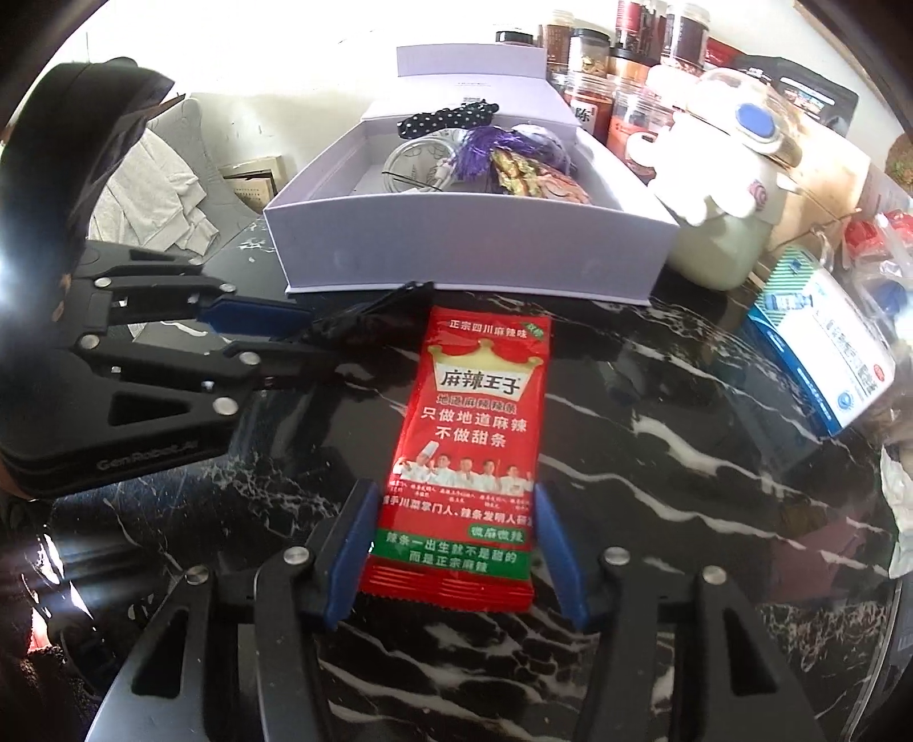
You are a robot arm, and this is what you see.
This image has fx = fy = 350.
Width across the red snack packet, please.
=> 5 centimetres
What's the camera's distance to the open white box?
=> 17 centimetres
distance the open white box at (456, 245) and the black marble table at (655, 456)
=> 14 centimetres
